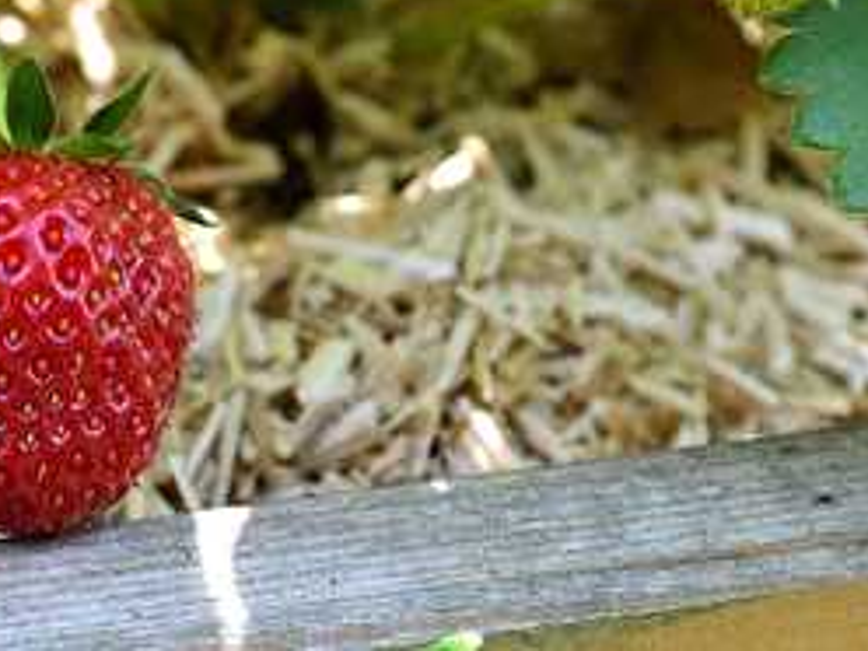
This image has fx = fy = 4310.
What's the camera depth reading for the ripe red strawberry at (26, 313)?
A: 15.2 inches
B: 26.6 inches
A

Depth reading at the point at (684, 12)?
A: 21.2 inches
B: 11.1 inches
A

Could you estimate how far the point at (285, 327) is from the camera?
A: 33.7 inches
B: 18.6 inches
B

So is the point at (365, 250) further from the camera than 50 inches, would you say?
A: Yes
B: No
B

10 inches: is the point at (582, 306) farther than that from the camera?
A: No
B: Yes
B

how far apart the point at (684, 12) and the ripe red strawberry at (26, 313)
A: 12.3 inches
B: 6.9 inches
B

